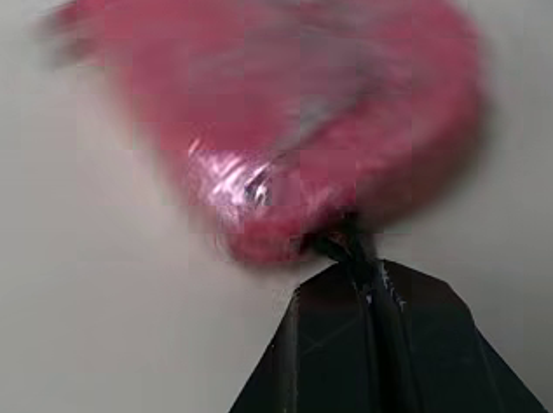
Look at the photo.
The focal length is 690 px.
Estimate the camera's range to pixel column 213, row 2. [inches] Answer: 4.6
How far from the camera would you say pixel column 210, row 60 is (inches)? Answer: 4.2
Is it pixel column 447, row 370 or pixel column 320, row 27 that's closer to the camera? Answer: pixel column 447, row 370
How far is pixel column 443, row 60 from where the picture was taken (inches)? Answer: 4.3
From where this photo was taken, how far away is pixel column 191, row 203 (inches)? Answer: 4.0
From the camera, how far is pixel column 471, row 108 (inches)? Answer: 4.2
